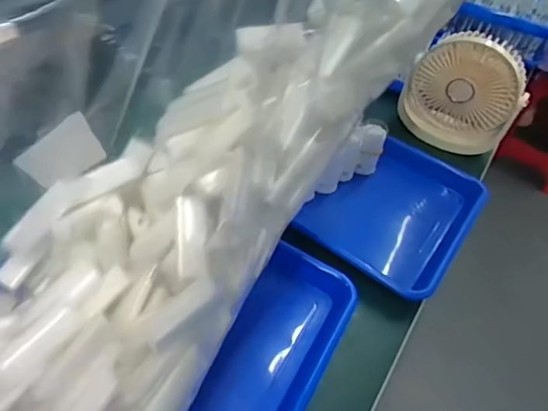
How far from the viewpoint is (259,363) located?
47.7 centimetres

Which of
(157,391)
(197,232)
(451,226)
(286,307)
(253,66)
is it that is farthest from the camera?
(451,226)

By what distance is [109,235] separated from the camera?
294mm

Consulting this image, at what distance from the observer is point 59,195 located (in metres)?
0.288

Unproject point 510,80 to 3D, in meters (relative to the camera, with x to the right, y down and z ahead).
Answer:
(0.320, -0.171, 0.623)

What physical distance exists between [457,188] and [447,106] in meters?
0.138

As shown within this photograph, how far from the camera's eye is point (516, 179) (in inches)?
75.29

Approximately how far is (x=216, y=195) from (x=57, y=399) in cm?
15.9

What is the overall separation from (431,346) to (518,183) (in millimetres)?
788

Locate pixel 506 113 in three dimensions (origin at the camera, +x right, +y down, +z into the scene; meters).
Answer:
(0.314, -0.126, 0.624)

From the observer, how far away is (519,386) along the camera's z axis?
170.9 cm

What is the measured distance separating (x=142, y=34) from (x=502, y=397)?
194.6 cm

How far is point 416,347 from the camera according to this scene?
5.748 feet

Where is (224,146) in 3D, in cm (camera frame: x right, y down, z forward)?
(-3.3, -4.0, 29.3)

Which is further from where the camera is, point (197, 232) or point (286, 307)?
point (286, 307)

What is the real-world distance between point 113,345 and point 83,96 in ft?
0.520

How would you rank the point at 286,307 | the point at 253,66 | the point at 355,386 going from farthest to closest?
the point at 286,307 > the point at 355,386 > the point at 253,66

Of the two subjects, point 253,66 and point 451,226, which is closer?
point 253,66

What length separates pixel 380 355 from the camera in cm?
46.0

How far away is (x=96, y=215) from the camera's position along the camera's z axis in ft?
0.957

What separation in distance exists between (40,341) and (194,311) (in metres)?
0.098

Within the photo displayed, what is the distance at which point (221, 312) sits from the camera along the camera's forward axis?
0.991 ft

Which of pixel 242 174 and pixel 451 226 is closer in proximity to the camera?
pixel 242 174
